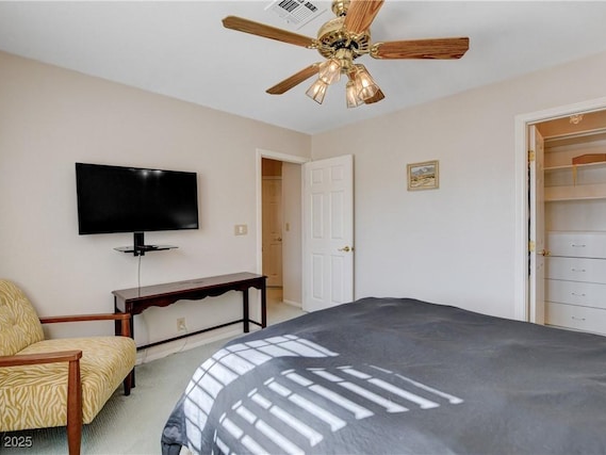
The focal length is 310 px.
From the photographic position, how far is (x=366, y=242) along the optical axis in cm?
368

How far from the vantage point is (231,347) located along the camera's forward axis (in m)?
1.48

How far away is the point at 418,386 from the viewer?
107 centimetres

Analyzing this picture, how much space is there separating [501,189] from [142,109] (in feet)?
10.6

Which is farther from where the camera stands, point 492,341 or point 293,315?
point 293,315

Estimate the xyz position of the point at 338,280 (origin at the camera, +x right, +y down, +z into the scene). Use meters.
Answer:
(0.44, 0.66, 3.86)

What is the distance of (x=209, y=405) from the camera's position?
1.28m

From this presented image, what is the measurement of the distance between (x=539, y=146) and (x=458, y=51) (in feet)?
6.11

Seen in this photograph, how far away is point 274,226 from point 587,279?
473 centimetres

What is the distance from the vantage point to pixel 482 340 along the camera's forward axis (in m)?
1.46

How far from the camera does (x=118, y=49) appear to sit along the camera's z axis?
220 centimetres

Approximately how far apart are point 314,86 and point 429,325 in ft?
4.87

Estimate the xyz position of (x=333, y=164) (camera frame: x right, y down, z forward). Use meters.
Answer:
(0.39, -0.78, 3.91)

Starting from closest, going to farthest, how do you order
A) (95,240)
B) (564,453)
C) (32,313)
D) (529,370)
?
1. (564,453)
2. (529,370)
3. (32,313)
4. (95,240)

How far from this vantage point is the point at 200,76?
8.49ft

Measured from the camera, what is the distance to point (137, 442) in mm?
1801

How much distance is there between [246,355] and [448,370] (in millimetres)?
826

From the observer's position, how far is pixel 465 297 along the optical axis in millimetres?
2885

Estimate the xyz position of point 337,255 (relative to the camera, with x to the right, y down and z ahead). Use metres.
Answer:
(0.42, 0.34, 3.87)

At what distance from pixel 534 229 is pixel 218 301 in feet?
10.0

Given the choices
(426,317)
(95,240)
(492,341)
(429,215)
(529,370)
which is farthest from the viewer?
(429,215)

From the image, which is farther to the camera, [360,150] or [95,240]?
[360,150]
